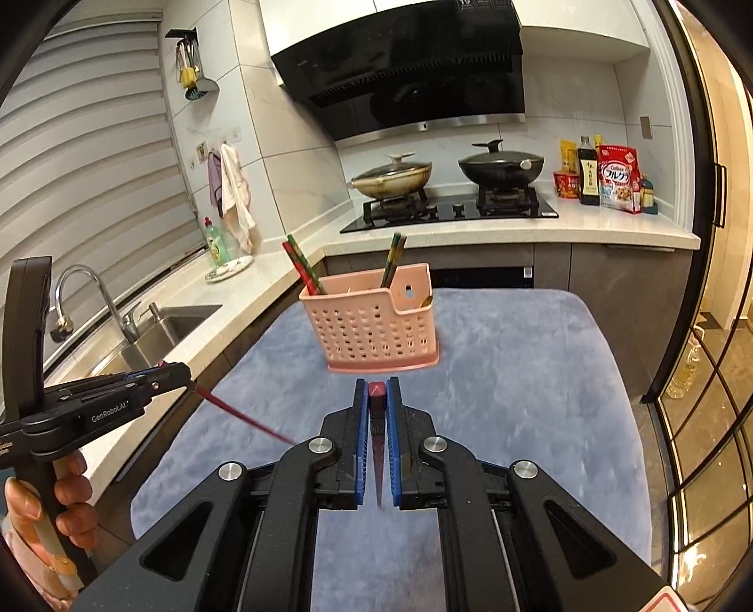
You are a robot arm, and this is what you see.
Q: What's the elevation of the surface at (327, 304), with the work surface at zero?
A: 13.0 cm
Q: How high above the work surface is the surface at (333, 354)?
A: 3.4 cm
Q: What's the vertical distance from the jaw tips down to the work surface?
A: 21.6 cm
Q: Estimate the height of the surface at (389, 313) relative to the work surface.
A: 10.6 cm
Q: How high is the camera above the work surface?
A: 31.4 cm
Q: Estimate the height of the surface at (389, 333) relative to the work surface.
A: 7.0 cm
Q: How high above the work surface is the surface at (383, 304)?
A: 12.1 cm
